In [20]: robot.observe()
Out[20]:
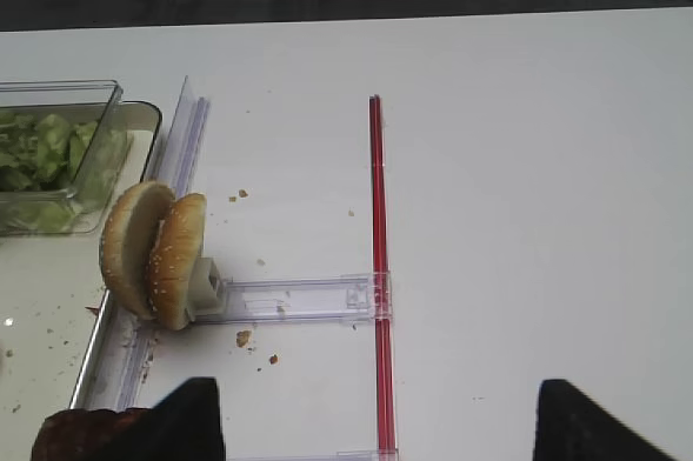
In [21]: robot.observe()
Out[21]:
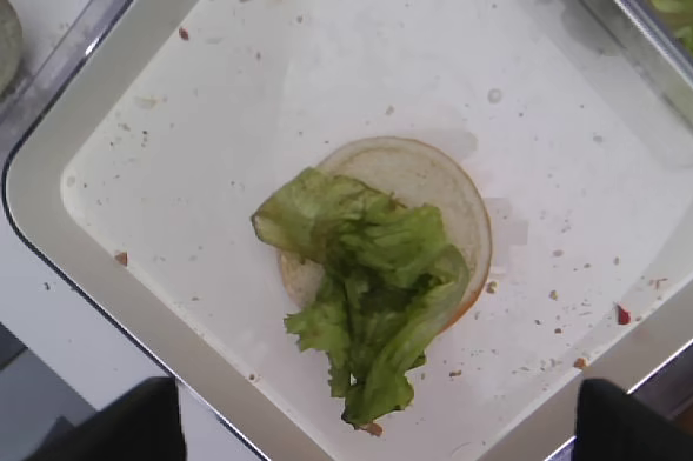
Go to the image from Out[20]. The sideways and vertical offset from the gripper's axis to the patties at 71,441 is 6.1 inches left and 4.6 inches down.
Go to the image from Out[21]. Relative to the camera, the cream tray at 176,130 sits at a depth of 10.1 inches.
